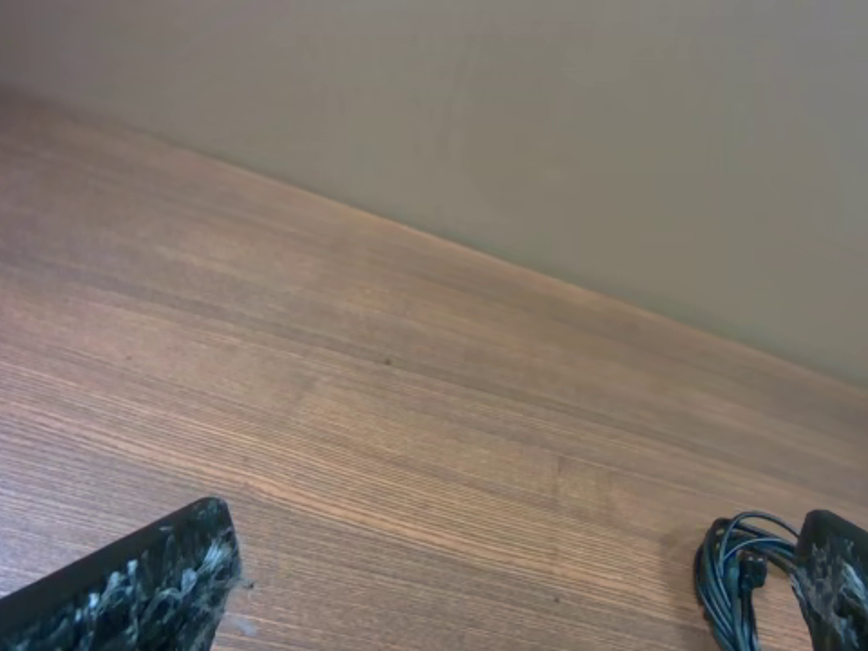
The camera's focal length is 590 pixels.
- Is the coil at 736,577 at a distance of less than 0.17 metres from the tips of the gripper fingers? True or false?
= False.
